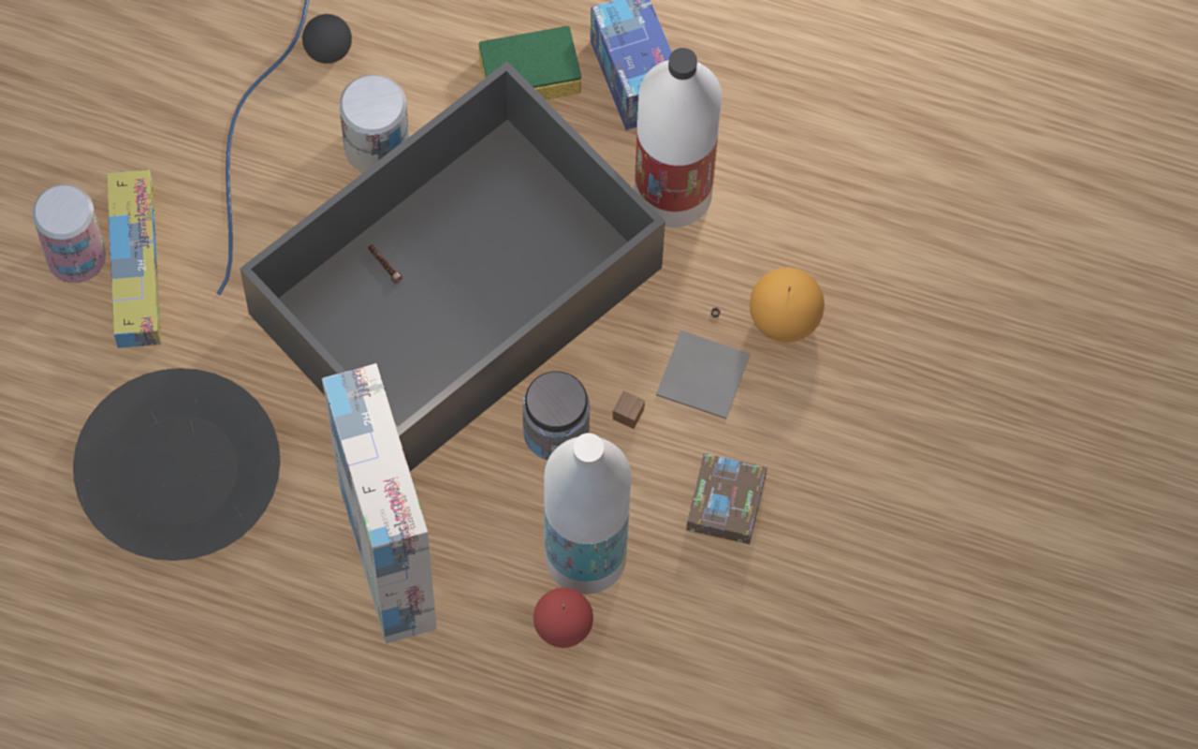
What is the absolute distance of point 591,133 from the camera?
3.908 metres

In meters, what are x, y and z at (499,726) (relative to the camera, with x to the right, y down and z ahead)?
(-0.105, 0.370, 3.634)

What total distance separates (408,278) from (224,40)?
0.369 m

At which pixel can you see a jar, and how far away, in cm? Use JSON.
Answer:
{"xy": [554, 412], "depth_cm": 367.2}

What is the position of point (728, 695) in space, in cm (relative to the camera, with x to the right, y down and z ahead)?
(13.7, 33.8, 365.1)

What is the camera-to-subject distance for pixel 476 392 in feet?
12.167

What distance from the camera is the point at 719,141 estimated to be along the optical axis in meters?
3.906

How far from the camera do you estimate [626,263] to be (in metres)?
3.745

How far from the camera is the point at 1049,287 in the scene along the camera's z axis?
3.841 metres

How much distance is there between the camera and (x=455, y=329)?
149.94 inches

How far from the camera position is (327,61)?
153.91 inches

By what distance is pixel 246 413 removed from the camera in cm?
375.2

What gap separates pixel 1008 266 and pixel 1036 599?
392mm

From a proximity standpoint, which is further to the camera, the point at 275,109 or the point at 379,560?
the point at 275,109

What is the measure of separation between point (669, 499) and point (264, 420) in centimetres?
44.7

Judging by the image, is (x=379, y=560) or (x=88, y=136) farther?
(x=88, y=136)

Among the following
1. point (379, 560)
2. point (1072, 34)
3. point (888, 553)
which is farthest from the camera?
point (1072, 34)

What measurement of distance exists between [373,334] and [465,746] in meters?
0.482
